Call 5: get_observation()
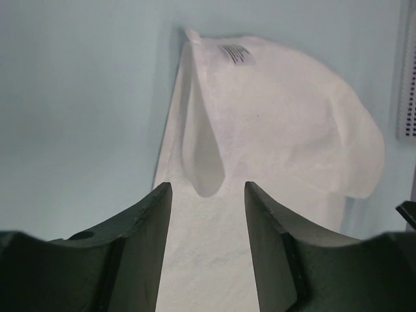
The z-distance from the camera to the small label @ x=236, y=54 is 0.240 metres.
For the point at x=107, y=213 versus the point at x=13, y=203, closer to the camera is the point at x=13, y=203.
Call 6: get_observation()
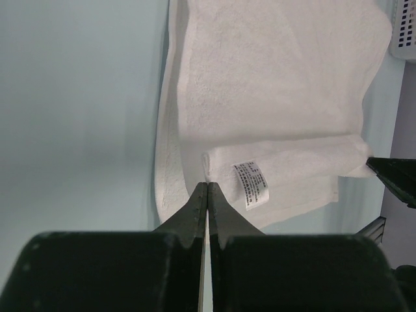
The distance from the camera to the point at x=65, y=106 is 0.139 metres.
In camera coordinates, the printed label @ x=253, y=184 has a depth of 0.177 metres.
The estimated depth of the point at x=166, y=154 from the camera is 0.187 metres.
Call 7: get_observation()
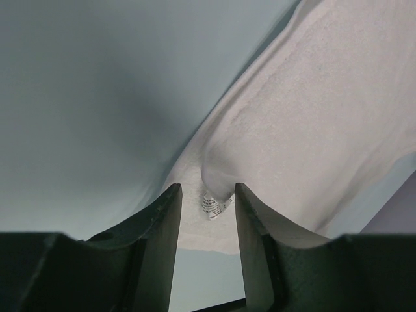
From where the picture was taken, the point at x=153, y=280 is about 0.075 metres away.
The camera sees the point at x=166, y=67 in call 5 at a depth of 0.215 metres.
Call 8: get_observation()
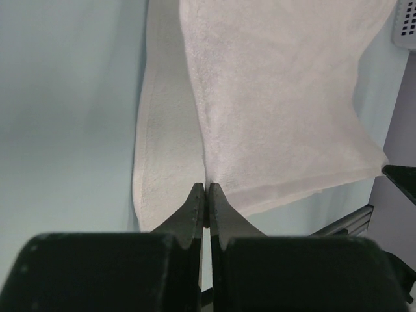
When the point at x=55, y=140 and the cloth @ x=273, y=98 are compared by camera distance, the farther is the cloth @ x=273, y=98.
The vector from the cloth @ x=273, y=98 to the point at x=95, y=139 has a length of 0.197 metres.
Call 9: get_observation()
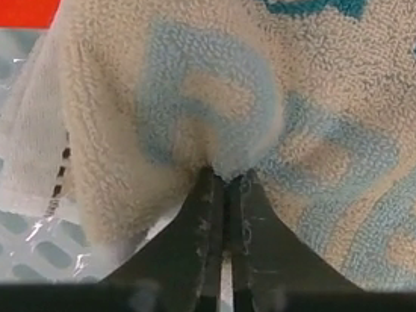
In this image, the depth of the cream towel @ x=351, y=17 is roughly 0.139 metres.
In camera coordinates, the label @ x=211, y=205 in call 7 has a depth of 0.192 metres.
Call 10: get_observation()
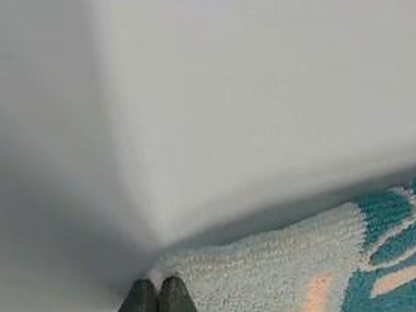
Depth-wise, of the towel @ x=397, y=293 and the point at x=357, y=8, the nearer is the point at x=357, y=8.
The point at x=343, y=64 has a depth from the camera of 0.141 metres.
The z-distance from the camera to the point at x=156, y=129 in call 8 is 0.208 metres.
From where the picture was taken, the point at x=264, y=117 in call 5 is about 0.284 metres away.
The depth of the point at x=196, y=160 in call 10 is 0.133 metres.
